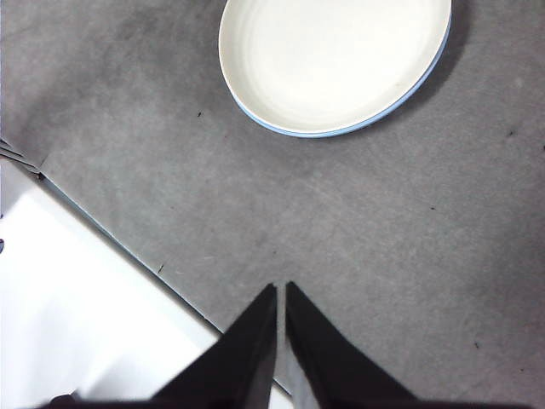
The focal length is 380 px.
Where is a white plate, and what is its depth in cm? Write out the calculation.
Location: (315, 68)
Opposite edges: (221, 68), (432, 68)
Size in the image = 432 - 221 = 211 px
True size ≈ 18.9 cm
Depth = focal length × true size / size in the image = 380 × 18.9 / 211 = 34.0 cm
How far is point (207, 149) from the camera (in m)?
0.38
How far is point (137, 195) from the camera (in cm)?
39.4
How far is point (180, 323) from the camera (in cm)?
33.9
